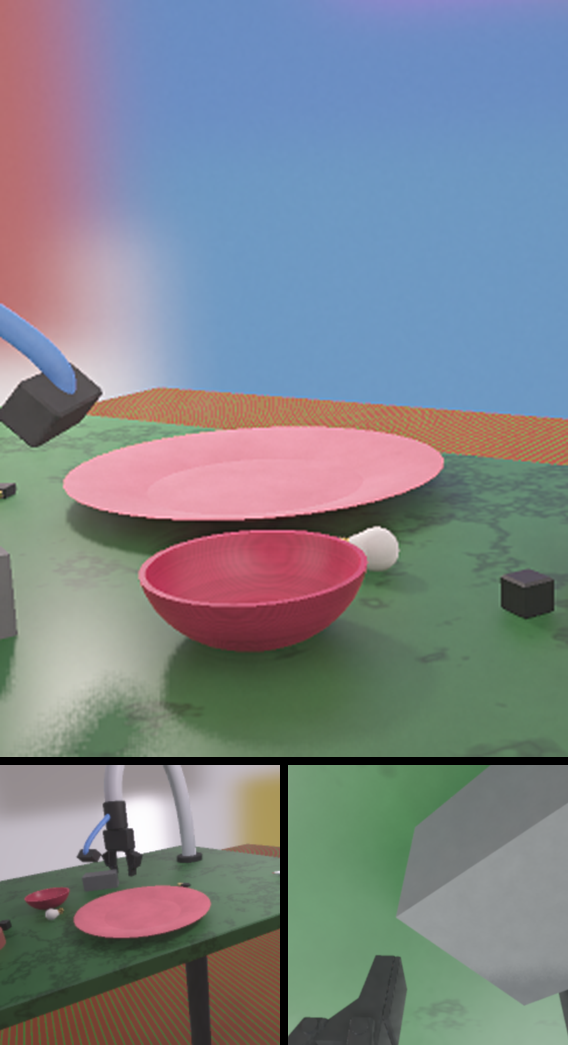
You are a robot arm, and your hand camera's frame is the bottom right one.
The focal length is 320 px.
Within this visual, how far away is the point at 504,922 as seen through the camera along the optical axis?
0.07 metres

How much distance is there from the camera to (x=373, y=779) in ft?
0.31

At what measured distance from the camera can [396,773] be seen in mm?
91

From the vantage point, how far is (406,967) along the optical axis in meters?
0.16

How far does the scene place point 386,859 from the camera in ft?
0.37

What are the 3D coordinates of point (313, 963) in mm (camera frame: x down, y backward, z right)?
(29, -163, -55)

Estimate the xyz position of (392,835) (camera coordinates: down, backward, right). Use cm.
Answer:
(-2.3, -10.6, -1.2)

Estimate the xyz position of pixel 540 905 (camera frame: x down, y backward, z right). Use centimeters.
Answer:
(0.0, -6.9, 2.5)

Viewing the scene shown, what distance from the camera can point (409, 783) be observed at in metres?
0.09

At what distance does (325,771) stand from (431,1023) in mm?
159

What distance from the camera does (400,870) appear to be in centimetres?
11.7

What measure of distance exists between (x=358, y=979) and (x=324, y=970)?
1.7 centimetres

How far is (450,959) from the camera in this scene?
153mm

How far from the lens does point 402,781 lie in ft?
0.30
